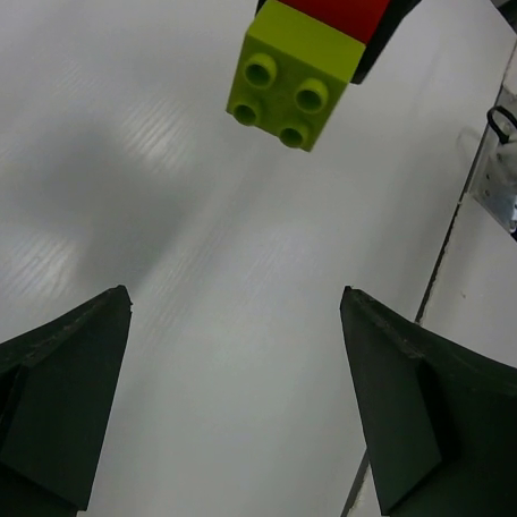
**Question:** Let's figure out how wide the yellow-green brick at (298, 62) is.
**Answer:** 30 mm

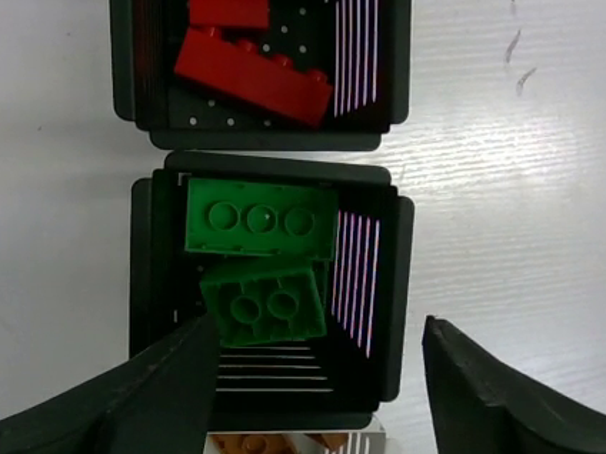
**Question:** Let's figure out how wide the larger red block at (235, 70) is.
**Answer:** 19 mm

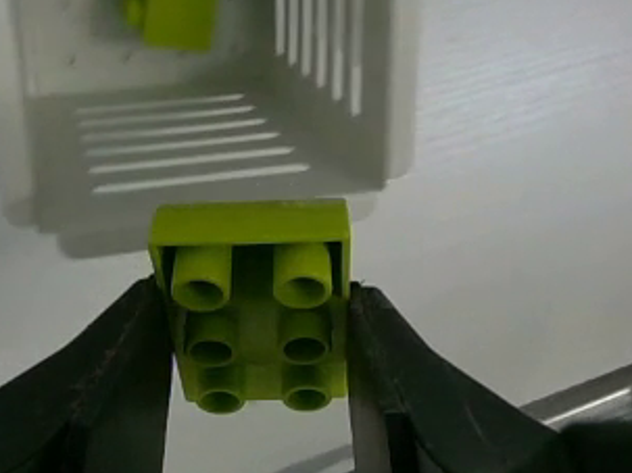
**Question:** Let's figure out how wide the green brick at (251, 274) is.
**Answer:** 29 mm

